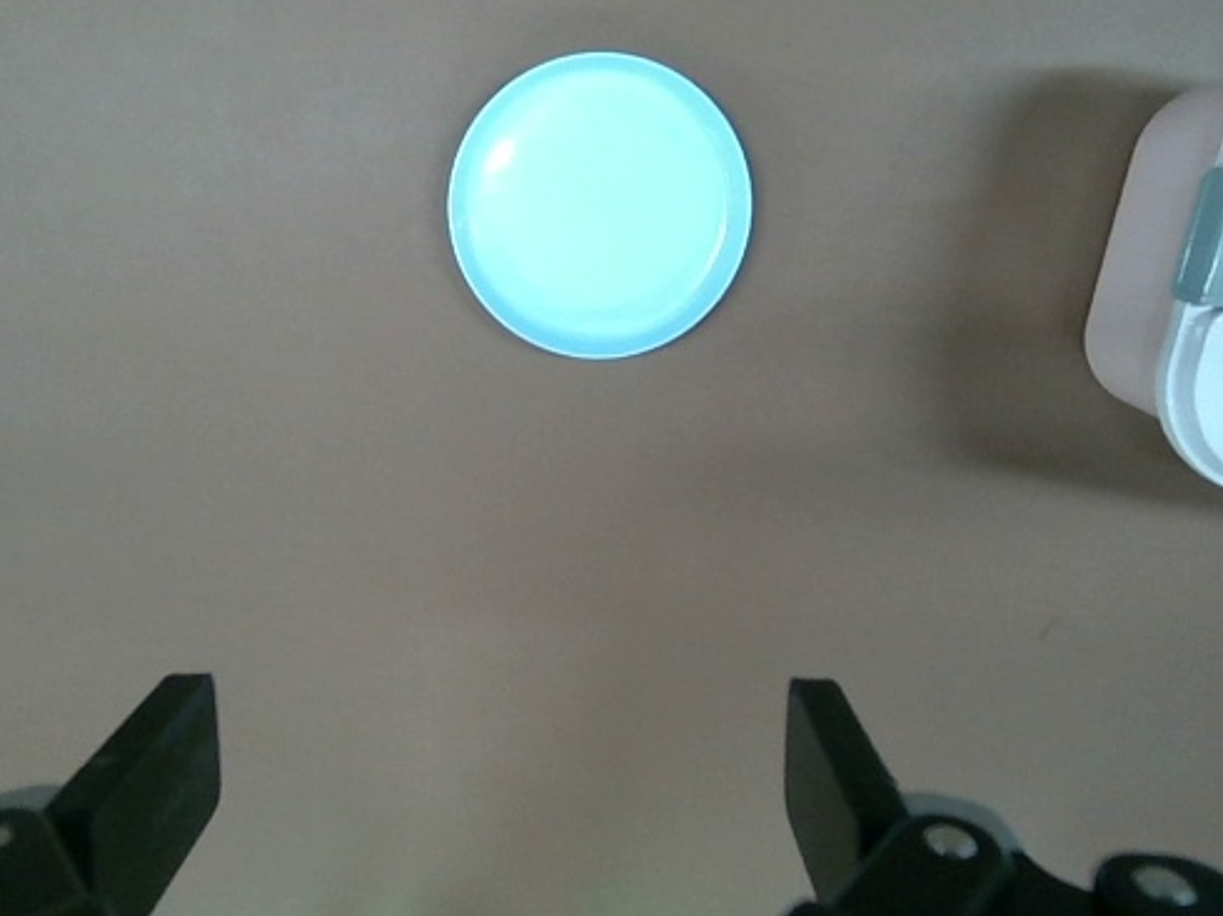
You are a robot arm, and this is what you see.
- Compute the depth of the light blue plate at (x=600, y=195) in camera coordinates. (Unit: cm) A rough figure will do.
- Around 60 cm.
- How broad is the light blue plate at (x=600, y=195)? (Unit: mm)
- Approximately 184 mm.
